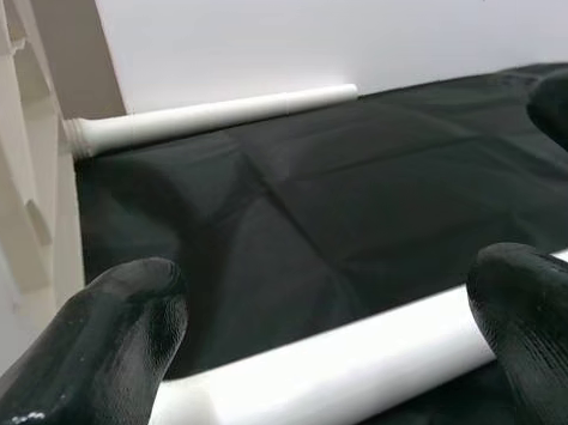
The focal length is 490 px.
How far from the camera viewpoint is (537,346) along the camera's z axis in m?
0.077

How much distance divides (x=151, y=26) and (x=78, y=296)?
1.806 feet

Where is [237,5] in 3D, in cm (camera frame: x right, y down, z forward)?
(-5.3, -24.5, 58.4)

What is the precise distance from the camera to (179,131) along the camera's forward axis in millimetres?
567

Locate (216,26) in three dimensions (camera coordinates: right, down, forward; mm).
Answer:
(-79, -219, 584)

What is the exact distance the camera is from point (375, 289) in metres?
0.238

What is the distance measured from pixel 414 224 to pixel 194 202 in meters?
0.164

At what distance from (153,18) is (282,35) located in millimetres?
154

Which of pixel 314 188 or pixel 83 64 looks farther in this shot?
pixel 83 64

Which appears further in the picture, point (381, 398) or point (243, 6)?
point (243, 6)

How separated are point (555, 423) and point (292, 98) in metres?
0.565

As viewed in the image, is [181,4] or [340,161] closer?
[340,161]

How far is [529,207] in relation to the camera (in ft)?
1.001

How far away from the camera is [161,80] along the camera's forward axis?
1.920 ft

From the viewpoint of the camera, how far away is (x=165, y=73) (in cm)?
58.4

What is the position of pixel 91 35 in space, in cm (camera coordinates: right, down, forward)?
(-21.5, -19.9, 55.5)

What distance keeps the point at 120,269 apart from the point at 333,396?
109 mm

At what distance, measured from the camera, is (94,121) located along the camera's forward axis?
538mm

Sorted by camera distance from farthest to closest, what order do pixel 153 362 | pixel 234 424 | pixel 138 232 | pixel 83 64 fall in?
pixel 83 64 → pixel 138 232 → pixel 234 424 → pixel 153 362

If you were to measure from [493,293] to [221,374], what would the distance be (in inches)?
4.09

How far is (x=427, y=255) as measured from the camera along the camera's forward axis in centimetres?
26.2

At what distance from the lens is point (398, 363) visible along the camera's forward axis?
0.578ft

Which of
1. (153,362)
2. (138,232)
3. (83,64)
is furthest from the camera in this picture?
(83,64)
